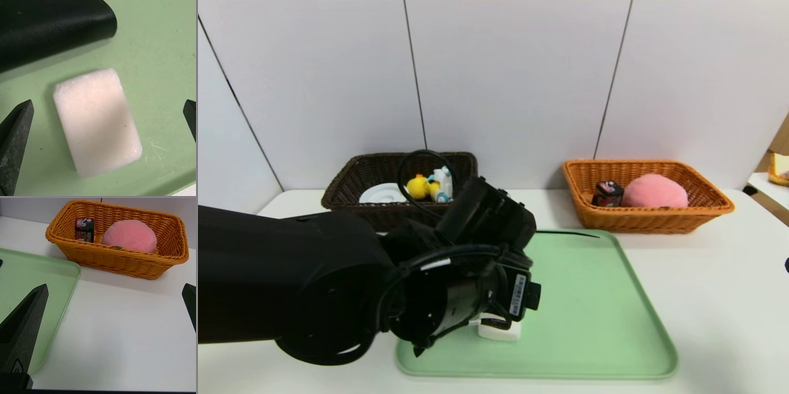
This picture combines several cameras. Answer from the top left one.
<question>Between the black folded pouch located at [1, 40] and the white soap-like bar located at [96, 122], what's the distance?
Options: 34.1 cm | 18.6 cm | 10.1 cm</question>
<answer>10.1 cm</answer>
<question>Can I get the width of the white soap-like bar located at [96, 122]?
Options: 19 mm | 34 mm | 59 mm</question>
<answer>59 mm</answer>
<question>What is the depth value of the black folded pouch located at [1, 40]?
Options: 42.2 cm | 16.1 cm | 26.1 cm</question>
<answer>16.1 cm</answer>
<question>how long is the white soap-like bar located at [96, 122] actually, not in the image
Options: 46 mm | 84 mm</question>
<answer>84 mm</answer>
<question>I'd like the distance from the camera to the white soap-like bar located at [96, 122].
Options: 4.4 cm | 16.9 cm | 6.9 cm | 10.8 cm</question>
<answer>16.9 cm</answer>
